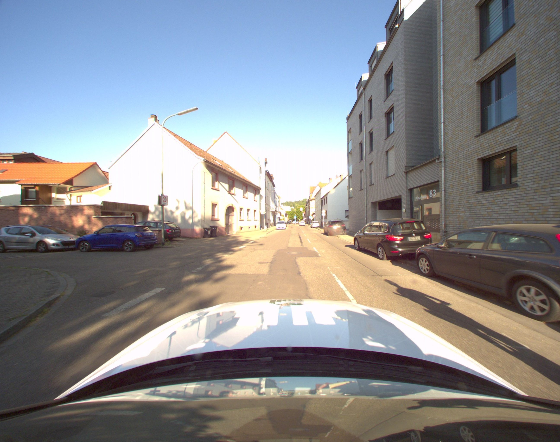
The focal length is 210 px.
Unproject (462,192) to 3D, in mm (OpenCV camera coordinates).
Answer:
(7344, -1121, 8615)

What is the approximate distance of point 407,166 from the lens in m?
12.9

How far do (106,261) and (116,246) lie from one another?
339 cm

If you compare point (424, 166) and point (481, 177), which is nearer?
point (481, 177)

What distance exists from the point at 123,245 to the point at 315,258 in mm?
10190

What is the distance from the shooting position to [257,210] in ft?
107

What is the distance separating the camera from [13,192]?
19.9 metres

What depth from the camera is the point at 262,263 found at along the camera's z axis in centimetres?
760

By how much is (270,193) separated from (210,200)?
31587 mm

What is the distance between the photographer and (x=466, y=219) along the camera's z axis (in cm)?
843

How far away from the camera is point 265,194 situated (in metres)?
38.1

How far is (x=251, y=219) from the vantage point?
30165mm

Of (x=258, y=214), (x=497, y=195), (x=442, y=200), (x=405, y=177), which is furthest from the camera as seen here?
(x=258, y=214)

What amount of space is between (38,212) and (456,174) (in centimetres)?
2462

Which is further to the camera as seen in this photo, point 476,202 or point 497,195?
point 476,202

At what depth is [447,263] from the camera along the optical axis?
16.9 ft

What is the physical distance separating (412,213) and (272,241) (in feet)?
30.8

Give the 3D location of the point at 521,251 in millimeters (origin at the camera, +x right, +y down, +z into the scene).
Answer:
(4058, 531, 3586)

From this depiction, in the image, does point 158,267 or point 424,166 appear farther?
point 424,166

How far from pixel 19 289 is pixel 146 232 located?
725cm

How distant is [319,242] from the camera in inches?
588

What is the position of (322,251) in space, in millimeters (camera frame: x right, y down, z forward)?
(1895, 1579, 10401)

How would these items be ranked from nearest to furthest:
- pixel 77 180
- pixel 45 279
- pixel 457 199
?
1. pixel 45 279
2. pixel 457 199
3. pixel 77 180
